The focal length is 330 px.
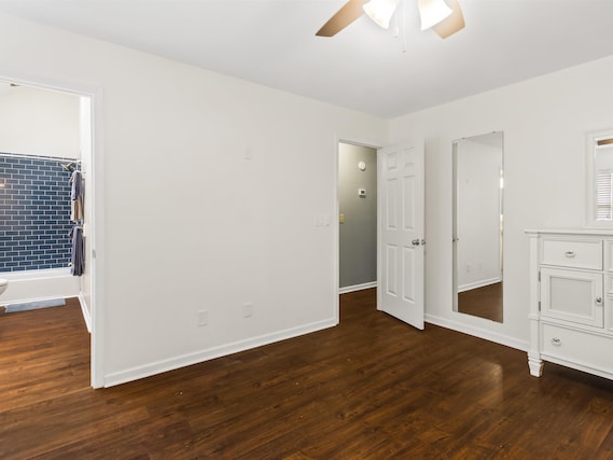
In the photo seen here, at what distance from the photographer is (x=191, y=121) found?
8.90 feet

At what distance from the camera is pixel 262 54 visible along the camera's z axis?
248 cm

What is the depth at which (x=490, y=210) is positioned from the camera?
315 centimetres

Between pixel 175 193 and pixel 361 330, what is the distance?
2270 millimetres

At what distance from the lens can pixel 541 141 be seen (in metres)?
2.79

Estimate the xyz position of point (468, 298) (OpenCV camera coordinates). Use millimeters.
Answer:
(1677, 714, 3374)

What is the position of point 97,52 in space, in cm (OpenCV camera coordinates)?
(-143, -122, 234)

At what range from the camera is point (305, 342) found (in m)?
3.20

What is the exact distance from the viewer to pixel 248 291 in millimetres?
3062

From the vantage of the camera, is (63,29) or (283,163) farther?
(283,163)

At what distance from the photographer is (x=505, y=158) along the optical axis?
3040mm

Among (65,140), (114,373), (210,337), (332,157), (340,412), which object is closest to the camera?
(340,412)

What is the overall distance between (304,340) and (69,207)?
4180 mm

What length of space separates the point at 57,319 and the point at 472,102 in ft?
16.7

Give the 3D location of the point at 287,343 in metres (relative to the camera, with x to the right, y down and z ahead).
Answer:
(-0.18, 1.08, 3.18)

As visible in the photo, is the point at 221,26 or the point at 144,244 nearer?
the point at 221,26

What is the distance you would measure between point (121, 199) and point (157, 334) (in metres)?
1.05

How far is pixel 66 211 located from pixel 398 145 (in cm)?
480

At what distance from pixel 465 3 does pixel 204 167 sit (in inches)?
83.6

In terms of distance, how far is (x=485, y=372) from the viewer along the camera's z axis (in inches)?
99.1

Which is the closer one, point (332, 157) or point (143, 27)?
point (143, 27)

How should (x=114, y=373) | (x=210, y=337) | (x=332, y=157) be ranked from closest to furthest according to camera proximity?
1. (x=114, y=373)
2. (x=210, y=337)
3. (x=332, y=157)

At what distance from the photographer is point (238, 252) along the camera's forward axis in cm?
300
